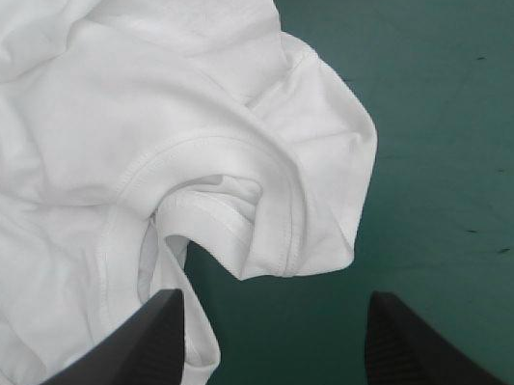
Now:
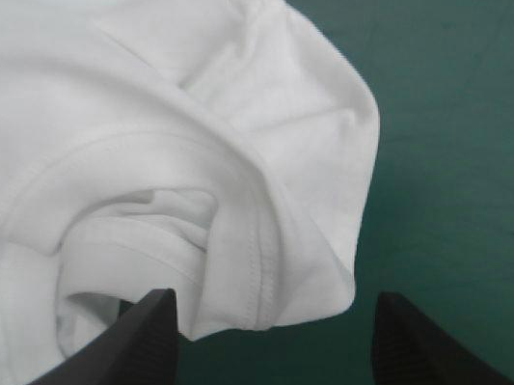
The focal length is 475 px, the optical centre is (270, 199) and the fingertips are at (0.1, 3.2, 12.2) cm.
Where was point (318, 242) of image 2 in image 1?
[330, 218]
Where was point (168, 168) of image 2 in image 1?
[233, 162]
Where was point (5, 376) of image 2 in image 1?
[103, 305]
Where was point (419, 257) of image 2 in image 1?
[401, 243]
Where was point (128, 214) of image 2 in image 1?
[203, 191]
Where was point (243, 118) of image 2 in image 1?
[286, 132]
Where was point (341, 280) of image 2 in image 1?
[344, 246]
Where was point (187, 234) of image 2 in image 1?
[241, 209]
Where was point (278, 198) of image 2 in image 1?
[306, 184]
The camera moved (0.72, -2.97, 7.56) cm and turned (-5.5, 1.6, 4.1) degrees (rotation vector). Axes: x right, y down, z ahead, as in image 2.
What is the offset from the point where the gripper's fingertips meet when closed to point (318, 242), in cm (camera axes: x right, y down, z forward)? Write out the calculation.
In image 1: (330, 218)
Lens distortion: small
Corrected for the turn = (330, 218) rotated by (5.5, -1.6, -4.1) degrees = (316, 169)
Parallax in y = 169 − 242 = -73 px
Pixels from centre = 169 − 199 = -30 px
Depth = (focal length × move down − pixels from centre × move ahead) ÷ parallax = (475 × (-2.97) − (-30) × 7.56) ÷ (-73) = (-1410.75 − (-226.8)) ÷ (-73) = -1183.95 ÷ (-73) = 16.2 cm
Right of the camera = (x − centre x) × depth ÷ focal length = (318 − 270) × 16.2 ÷ 475 = 1.6 cm
Down from the camera = (y − centre y) × depth ÷ focal length = (242 − 199) × 16.2 ÷ 475 = 1.5 cm
Offset = (right, down, depth) − fingertips = (1.6, 1.5, 16.2) − (0.1, 3.2, 12.2) = (1.5, -1.7, 4.0) cm
Between the fingers? no
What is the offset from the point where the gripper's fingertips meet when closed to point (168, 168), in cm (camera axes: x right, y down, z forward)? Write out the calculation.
In image 1: (233, 162)
Lens distortion: small
Corrected for the turn = (233, 162) rotated by (5.5, -1.6, -4.1) degrees = (215, 119)
Parallax in y = 119 − 168 = -49 px
Pixels from centre = 119 − 199 = -80 px
Depth = (focal length × move down − pixels from centre × move ahead) ÷ parallax = (475 × (-2.97) − (-80) × 7.56) ÷ (-49) = (-1410.75 − (-604.8)) ÷ (-49) = -805.95 ÷ (-49) = 16.4 cm
Right of the camera = (x − centre x) × depth ÷ focal length = (168 − 270) × 16.4 ÷ 475 = -3.5 cm
Down from the camera = (y − centre y) × depth ÷ focal length = (168 − 199) × 16.4 ÷ 475 = -1.1 cm
Offset = (right, down, depth) − fingertips = (-3.5, -1.1, 16.4) − (0.1, 3.2, 12.2) = (-3.6, -4.3, 4.2) cm
Between the fingers? no
